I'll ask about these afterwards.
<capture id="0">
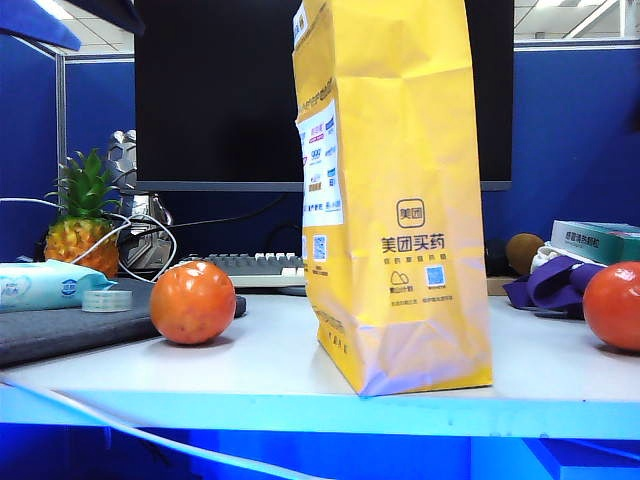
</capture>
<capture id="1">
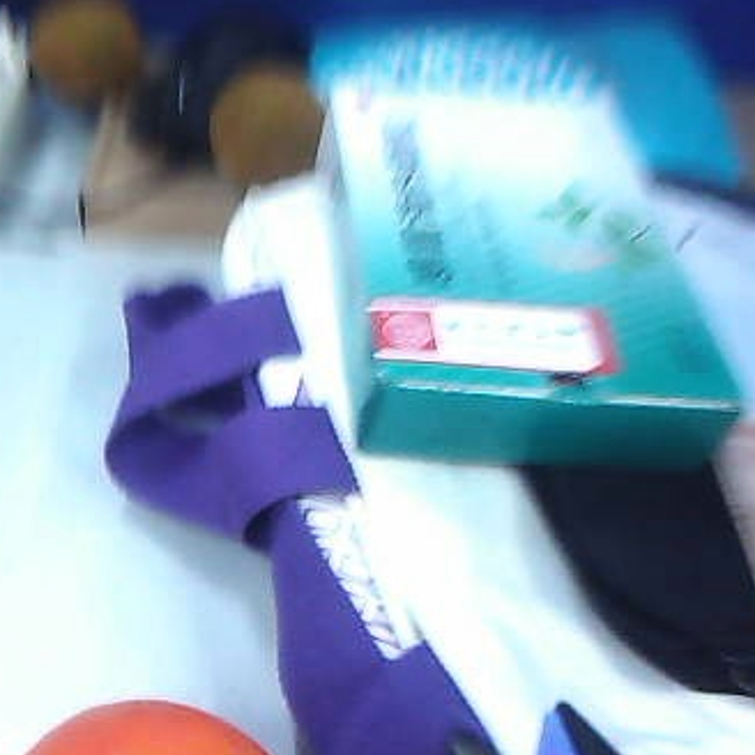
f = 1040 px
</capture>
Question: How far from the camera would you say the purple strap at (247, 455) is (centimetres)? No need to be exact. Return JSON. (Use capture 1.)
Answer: {"result_cm": 31}

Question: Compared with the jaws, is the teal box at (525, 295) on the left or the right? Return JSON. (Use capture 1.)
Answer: {"result": "right"}

